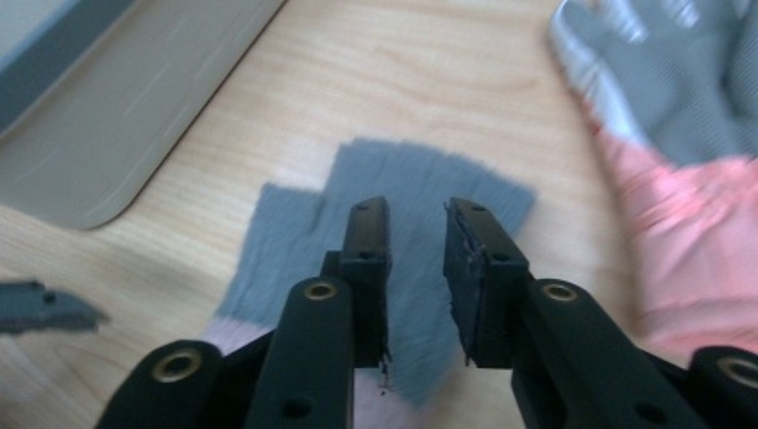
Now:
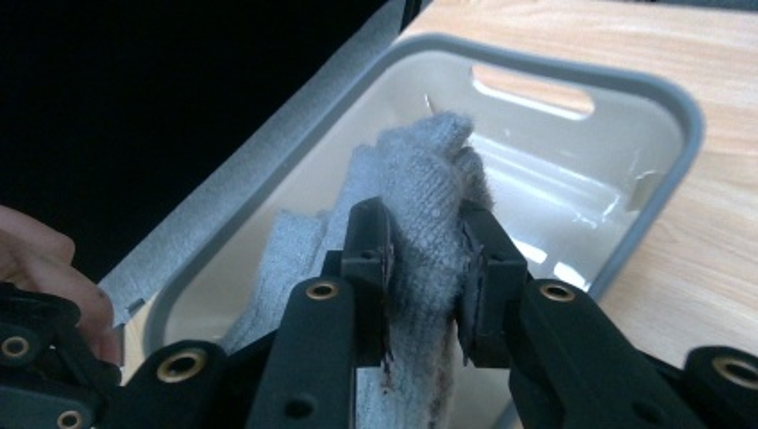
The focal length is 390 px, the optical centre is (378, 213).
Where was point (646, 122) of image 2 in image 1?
out of view
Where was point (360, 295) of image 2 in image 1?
on the gripper
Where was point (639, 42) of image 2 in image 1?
out of view
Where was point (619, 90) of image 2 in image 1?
out of view
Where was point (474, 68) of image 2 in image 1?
out of view
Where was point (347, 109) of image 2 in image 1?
out of view
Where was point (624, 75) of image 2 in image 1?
out of view
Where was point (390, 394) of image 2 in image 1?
moved
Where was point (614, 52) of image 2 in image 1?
out of view
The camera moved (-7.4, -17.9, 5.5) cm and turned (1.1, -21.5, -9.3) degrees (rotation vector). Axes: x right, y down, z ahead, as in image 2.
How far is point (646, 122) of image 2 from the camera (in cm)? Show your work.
In image 1: out of view, so can't triangulate
Estimated depth ≈ 19.2 cm
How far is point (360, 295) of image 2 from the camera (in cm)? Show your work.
In image 1: it moves with the camera, so can't triangulate
Estimated depth ≈ 7.8 cm
